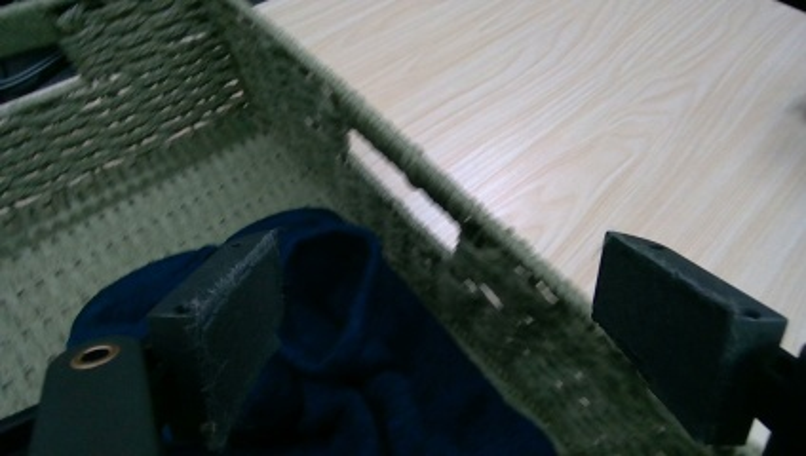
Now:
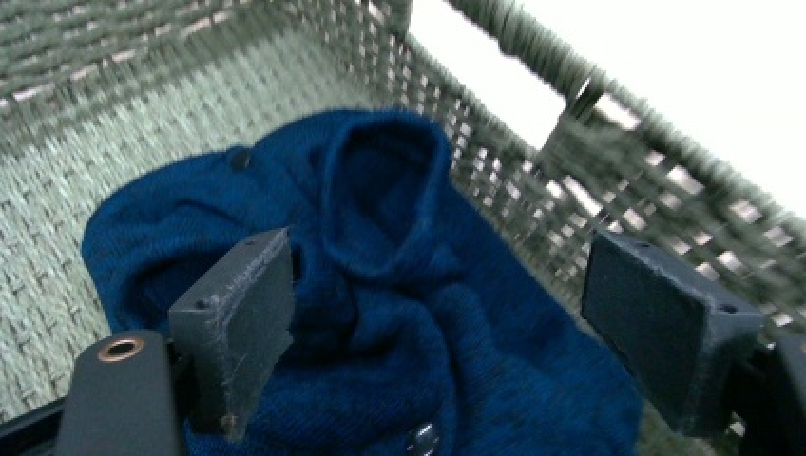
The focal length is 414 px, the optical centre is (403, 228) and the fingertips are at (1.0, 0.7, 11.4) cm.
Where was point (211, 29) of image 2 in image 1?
[192, 135]
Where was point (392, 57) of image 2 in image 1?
[339, 170]
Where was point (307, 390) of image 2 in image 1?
out of view
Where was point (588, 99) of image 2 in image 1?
[473, 228]
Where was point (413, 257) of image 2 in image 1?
[345, 353]
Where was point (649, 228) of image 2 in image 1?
[534, 325]
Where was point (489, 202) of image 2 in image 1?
[429, 288]
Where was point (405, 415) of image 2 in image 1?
out of view
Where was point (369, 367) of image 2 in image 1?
[316, 448]
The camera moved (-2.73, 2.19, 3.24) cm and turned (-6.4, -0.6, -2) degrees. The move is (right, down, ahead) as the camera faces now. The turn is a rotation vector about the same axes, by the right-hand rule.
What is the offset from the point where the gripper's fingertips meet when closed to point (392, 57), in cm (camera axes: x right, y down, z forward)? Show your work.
Match in image 1: (339, 170)
Lens distortion: small
Corrected for the turn = (339, 170) rotated by (6.4, 0.6, 2) degrees = (345, 120)
Shift in y = 120 − 57 = 63 px
Pixels from centre = 120 − 228 = -108 px
Depth = (focal length × move down − pixels from centre × move ahead) / shift = (414 × 2.19 − (-108) × 3.24) / 63 = (906.66 − (-349.92)) / 63 = 1256.58 / 63 = 19.9 cm
Right of the camera = (x − centre x) × depth / focal length = (392 − 403) × 19.9 / 414 = -0.5 cm
Down from the camera = (y − centre y) × depth / focal length = (57 − 228) × 19.9 / 414 = -8.2 cm
From the fingertips = (right, down, depth) − fingertips = (-0.5, -8.2, 19.9) − (1.0, 0.7, 11.4) = (-1.5, -8.9, 8.5) cm
Would the fingertips close on that exact spot? no
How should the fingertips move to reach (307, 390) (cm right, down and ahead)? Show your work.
Match in image 1: out of view, so can't triangulate
Depth by eye ≈ 13.4 cm
Right of the camera = (x − centre x) × depth / focal length = (307 − 403) × 13.4 / 414 = -3.1 cm
Down from the camera = (y − centre y) × depth / focal length = (390 − 228) × 13.4 / 414 = 5.2 cm
From the fingertips = (right, down, depth) − fingertips = (-3.1, 5.2, 13.4) − (1.0, 0.7, 11.4) = (-4.1, 4.5, 2.0) cm
Would the fingertips close on that exact spot? no
